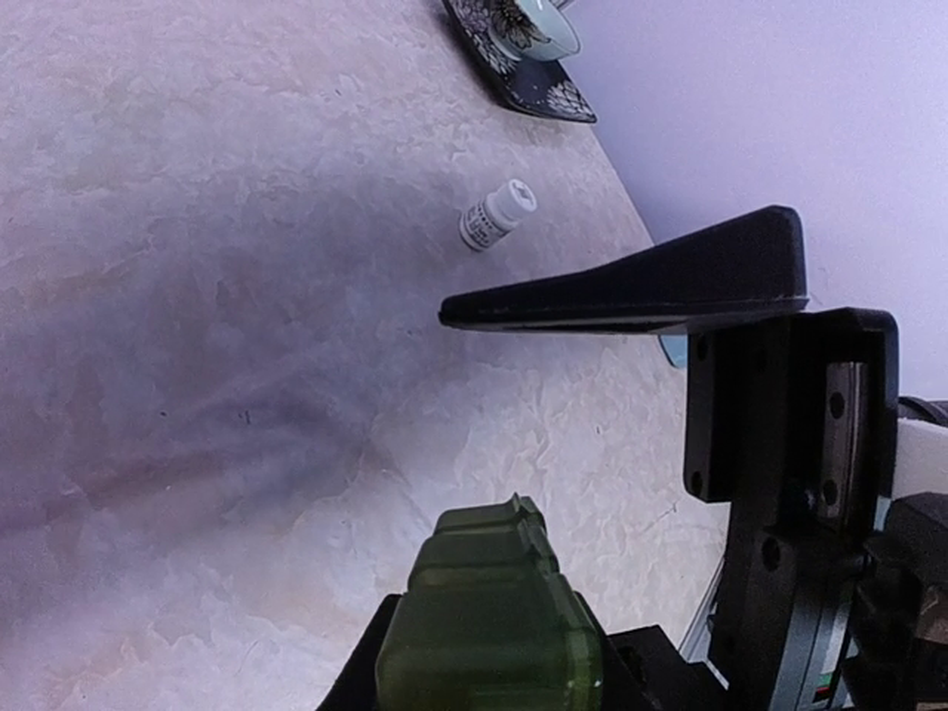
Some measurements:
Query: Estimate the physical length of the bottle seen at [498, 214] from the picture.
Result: 56 millimetres
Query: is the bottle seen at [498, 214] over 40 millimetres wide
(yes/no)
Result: no
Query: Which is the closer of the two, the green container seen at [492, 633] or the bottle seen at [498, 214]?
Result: the green container
